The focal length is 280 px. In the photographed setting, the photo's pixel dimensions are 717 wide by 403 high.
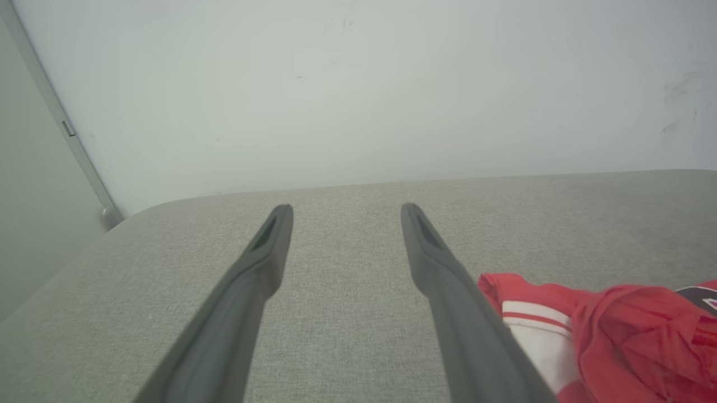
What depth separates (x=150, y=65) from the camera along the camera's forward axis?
1.842 feet

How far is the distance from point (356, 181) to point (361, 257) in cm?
39.6

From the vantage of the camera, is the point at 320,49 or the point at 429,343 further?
the point at 320,49

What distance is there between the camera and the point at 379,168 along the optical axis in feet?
2.183

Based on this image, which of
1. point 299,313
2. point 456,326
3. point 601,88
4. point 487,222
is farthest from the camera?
point 601,88

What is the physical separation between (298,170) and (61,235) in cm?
56.8

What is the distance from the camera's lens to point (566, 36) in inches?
20.71

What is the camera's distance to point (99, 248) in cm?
36.3

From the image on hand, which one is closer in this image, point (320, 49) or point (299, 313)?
point (299, 313)

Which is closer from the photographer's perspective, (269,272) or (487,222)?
(269,272)

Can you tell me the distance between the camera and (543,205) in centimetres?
36.2

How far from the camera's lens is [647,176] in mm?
433

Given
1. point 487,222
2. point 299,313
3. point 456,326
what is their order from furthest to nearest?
1. point 487,222
2. point 299,313
3. point 456,326

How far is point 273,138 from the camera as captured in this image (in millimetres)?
636

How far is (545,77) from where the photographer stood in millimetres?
564

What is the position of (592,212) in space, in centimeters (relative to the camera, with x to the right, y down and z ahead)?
(29.8, 2.7, 34.0)

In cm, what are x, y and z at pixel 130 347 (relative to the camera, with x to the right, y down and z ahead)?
(-19.1, 13.2, 21.9)

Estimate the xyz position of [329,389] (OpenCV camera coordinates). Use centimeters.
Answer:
(-2.0, 13.7, 18.5)

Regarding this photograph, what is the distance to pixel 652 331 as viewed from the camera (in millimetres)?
150

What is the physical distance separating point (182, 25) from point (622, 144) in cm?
100.8

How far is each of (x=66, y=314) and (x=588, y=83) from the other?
91.6cm

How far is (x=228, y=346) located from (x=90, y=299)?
13.40 inches

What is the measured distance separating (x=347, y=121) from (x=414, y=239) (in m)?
0.555
